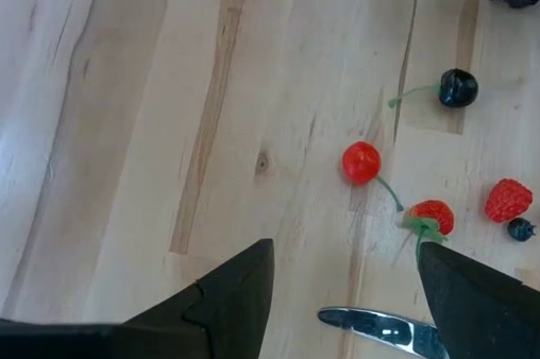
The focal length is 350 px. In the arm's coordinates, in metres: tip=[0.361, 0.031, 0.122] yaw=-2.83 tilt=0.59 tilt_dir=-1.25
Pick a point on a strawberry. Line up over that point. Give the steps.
Strawberry: pixel (431, 212)
Spot straight below the gripper: (334, 266)
Error right in the image ≈ 0.059 m
Error up in the image ≈ 0.032 m
Image right, in the arm's axes = (cos(yaw), sin(yaw)) = (cos(-2.83), sin(-2.83)) = (-0.952, -0.307)
Image up, in the arm's axes = (-sin(yaw), cos(yaw)) = (0.307, -0.952)
Move = error right * image right + error up * image up = 0.059 * (-0.952, -0.307) + 0.032 * (0.307, -0.952) = (-0.046, -0.049) m
Goal = tip + move = (0.361, 0.031) + (-0.046, -0.049) = (0.315, -0.018) m
Distance to move = sqrt((-0.046)^2 + (-0.049)^2) = 0.067 m
Lined up before moving (within 0.02 m)? 0.067 >= 0.02, so no
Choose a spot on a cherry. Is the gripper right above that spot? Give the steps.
Cherry: pixel (361, 163)
Spot straight below the gripper: (334, 266)
Error right in the image ≈ 0.016 m
Error up in the image ≈ 0.061 m
Image right, in the arm's axes = (cos(yaw), sin(yaw)) = (cos(-2.83), sin(-2.83)) = (-0.952, -0.307)
Image up, in the arm's axes = (-sin(yaw), cos(yaw)) = (0.307, -0.952)
Move = error right * image right + error up * image up = 0.016 * (-0.952, -0.307) + 0.061 * (0.307, -0.952) = (0.003, -0.063) m
Goal = tip + move = (0.361, 0.031) + (0.003, -0.063) = (0.364, -0.032) m
Distance to move = sqrt(0.003^2 + (-0.063)^2) = 0.063 m
Lined up (within 0.02 m)? 0.063 >= 0.02, so no
